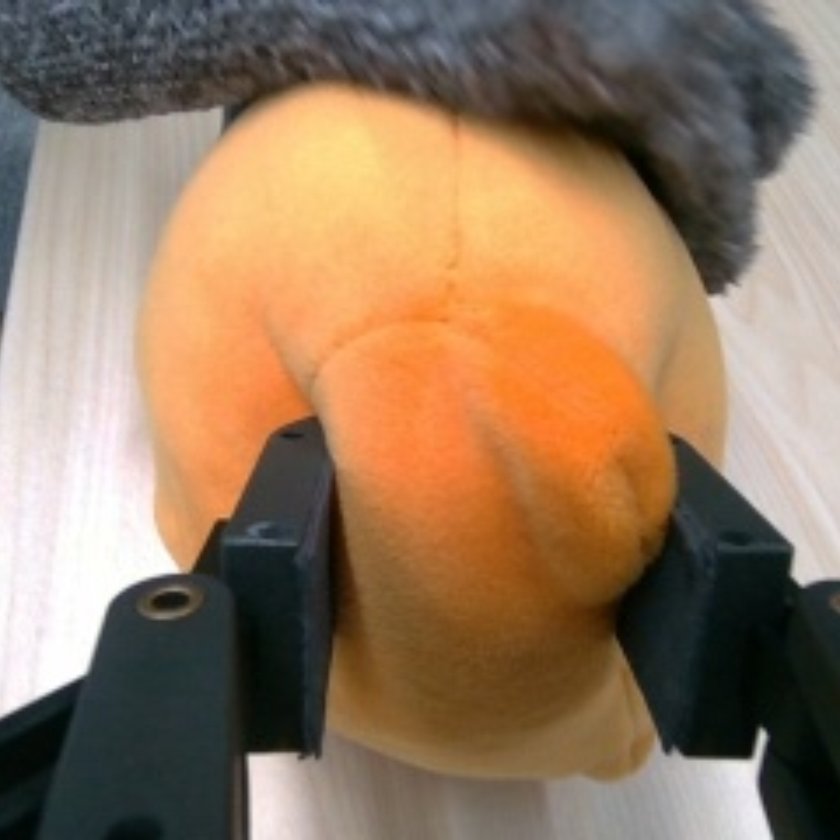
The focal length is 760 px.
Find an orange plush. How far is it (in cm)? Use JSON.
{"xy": [425, 285], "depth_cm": 8.3}
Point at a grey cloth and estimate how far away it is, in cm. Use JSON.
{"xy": [670, 75], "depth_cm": 10.7}
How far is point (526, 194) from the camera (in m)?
0.085
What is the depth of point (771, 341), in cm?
25.1
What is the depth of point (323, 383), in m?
0.086
